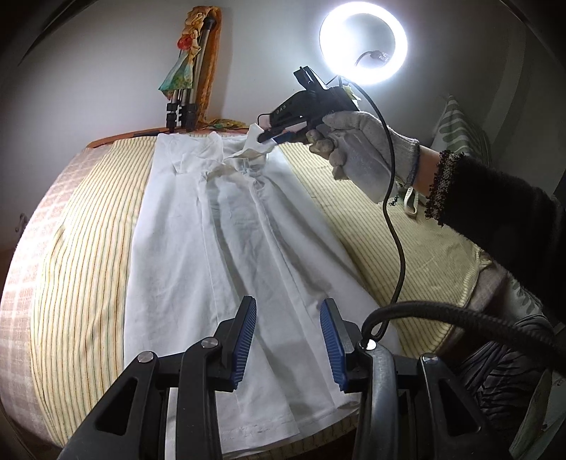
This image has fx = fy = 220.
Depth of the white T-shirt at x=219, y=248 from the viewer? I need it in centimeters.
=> Roughly 22.1 cm.
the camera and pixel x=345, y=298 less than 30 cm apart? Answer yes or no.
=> Yes.
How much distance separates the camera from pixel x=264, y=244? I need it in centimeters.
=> Roughly 24.3 cm.
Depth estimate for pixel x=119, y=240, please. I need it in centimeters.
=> Roughly 20.0 cm.
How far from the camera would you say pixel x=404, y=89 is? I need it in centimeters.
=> Roughly 55.2 cm.
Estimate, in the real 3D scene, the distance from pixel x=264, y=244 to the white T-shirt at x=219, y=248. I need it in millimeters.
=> Roughly 50 mm.
